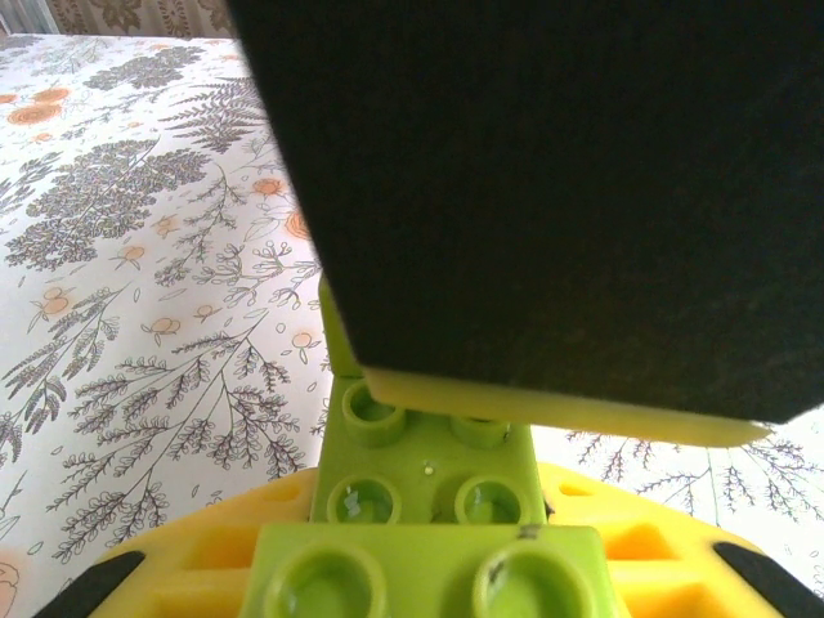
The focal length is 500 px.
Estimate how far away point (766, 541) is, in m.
0.165
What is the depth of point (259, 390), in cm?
21.1
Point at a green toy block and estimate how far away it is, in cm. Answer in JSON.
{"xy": [318, 569], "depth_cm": 5.3}
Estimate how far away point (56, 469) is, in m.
0.185
